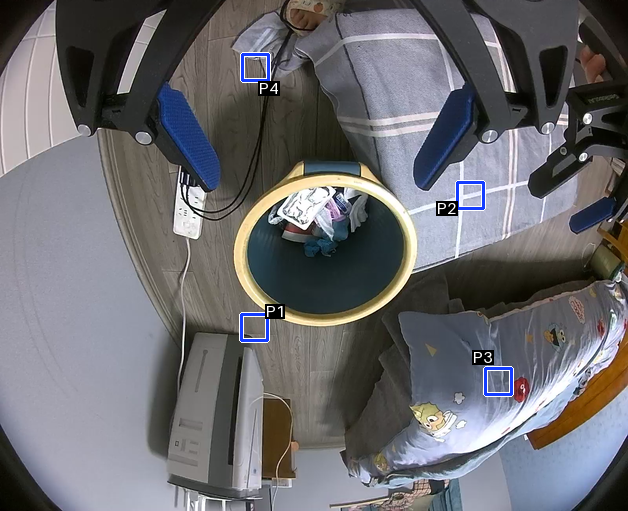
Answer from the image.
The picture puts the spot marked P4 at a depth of 368 millimeters.
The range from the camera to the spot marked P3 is 413 millimeters.
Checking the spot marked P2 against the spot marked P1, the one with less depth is the spot marked P2.
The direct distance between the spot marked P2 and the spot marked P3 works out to 469 millimeters.
